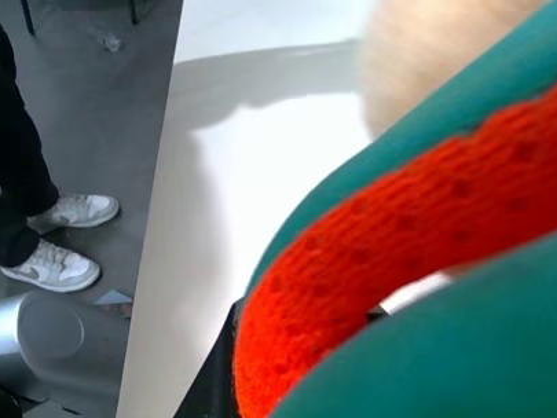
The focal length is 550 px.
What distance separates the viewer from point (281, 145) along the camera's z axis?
0.386m

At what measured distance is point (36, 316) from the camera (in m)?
0.363

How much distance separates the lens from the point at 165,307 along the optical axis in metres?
0.310

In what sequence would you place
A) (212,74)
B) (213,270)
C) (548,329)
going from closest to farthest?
(548,329) → (213,270) → (212,74)

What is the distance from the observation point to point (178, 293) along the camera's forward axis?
0.314 metres

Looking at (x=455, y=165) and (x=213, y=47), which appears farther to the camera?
(x=213, y=47)

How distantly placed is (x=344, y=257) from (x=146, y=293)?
0.278 meters

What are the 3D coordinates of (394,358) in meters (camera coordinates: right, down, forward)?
(0.012, 0.016, 0.058)

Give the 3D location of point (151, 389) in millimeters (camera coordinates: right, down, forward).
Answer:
(-67, 95, 275)

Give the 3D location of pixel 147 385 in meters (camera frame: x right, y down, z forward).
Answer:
(-0.069, 0.094, 0.278)

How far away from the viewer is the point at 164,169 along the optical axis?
382mm

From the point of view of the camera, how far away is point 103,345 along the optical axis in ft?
1.358

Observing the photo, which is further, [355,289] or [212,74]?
[212,74]

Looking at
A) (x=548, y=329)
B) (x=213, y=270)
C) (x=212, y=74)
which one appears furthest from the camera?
(x=212, y=74)

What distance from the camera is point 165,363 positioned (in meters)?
0.284

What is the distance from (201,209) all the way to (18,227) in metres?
0.789

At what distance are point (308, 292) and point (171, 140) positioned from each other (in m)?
0.357

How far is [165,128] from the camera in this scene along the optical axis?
16.28 inches

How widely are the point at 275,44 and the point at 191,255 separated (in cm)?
22.9

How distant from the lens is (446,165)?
0.186 feet

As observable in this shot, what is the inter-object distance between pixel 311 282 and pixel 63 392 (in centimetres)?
38.3

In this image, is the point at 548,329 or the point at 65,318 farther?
the point at 65,318
